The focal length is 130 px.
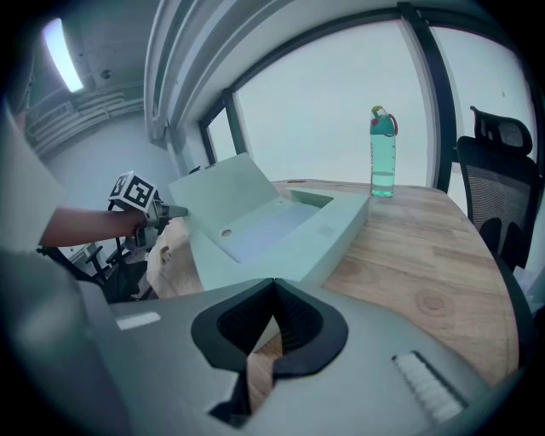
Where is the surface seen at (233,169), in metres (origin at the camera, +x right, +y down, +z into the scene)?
(-0.138, -0.147, 0.404)

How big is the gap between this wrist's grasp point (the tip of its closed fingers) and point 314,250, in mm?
73

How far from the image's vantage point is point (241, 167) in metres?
0.42

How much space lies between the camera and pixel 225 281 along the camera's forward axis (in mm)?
134

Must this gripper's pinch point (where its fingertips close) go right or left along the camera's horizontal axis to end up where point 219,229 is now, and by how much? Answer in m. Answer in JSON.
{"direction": "left", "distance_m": 0.145}

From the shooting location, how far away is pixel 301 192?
1.146 feet

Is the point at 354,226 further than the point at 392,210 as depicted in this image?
No

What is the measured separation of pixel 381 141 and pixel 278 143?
91.3cm

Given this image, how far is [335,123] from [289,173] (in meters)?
0.56

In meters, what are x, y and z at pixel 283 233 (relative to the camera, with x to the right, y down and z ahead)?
(0.017, 0.041, 0.262)

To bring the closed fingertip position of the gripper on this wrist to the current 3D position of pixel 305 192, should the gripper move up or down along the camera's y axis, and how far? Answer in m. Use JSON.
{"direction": "up", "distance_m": 0.110}

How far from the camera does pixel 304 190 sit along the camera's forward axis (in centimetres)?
34.8

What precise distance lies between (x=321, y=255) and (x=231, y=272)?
112mm

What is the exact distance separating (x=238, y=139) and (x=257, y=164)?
358 mm

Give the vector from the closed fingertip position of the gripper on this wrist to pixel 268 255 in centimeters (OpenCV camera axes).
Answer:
(-0.1, -0.1, 4.8)

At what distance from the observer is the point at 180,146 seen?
188.9 cm

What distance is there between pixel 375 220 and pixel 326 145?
0.74m

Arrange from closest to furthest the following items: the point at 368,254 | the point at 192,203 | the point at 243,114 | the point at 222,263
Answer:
the point at 222,263
the point at 368,254
the point at 192,203
the point at 243,114

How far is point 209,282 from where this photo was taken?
13.5 cm

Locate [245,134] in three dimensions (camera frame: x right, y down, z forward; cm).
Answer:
(-31.9, -86.6, 124.1)

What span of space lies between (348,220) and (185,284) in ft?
1.04

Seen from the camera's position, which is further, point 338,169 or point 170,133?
point 170,133

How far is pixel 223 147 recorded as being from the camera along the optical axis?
1.61 m

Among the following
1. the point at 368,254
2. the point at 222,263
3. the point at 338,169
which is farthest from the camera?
the point at 338,169

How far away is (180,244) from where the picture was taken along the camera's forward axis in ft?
1.11

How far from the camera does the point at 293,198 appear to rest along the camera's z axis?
1.270 feet

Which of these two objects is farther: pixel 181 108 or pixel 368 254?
pixel 181 108
